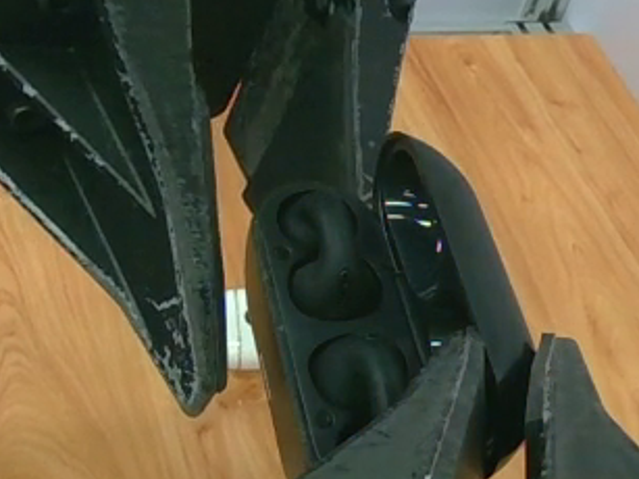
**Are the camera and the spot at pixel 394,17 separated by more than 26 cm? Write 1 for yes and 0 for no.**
0

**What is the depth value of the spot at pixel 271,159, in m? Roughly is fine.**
0.21 m

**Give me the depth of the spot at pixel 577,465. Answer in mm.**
84 mm

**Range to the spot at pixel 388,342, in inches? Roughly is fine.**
6 in

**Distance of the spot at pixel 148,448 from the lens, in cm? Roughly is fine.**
52 cm

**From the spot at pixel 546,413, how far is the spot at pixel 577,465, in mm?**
16 mm

